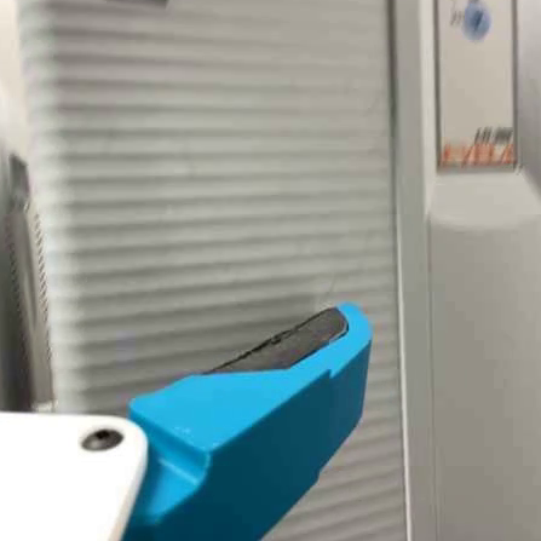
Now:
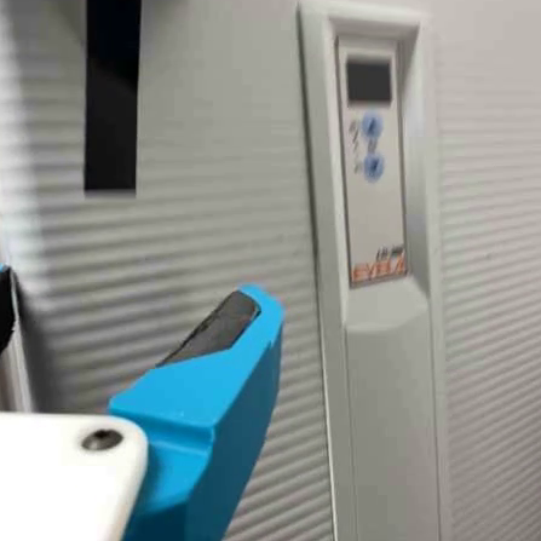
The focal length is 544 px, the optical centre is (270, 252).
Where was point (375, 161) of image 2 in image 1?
[479, 13]
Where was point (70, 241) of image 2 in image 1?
[88, 52]
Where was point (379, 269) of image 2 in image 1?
[478, 153]
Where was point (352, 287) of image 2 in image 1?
[441, 170]
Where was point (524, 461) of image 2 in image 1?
out of view
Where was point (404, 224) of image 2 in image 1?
[515, 104]
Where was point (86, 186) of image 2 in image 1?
out of view
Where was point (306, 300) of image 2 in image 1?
[379, 176]
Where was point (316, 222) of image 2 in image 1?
[396, 76]
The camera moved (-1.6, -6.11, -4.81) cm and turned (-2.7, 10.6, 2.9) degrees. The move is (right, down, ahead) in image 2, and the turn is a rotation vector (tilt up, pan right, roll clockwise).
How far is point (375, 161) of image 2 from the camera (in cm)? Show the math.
Match in image 1: (479, 13)
Lens distortion: small
With the camera's turn undone = (479, 13) rotated by (2.7, -10.6, -2.9) degrees = (361, -13)
Disparity in y = -13 - 161 = -174 px
Pixels from centre = -13 - 252 = -265 px
Depth = (focal length * move down - pixels from centre * move ahead) / disparity = (544 * (-6.11) - (-265) * (-4.81)) / (-174) = (-3323.84 - 1274.65) / (-174) = -4598.49 / (-174) = 26.4 cm
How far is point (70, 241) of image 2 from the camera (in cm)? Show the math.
Match in image 1: (88, 52)
Lens distortion: small
With the camera's turn undone = (88, 52) rotated by (2.7, -10.6, -2.9) degrees = (-50, 16)
Disparity in y = 16 - 241 = -225 px
Pixels from centre = 16 - 252 = -236 px
Depth = (focal length * move down - pixels from centre * move ahead) / disparity = (544 * (-6.11) - (-236) * (-4.81)) / (-225) = (-3323.84 - 1135.16) / (-225) = -4459 / (-225) = 19.8 cm
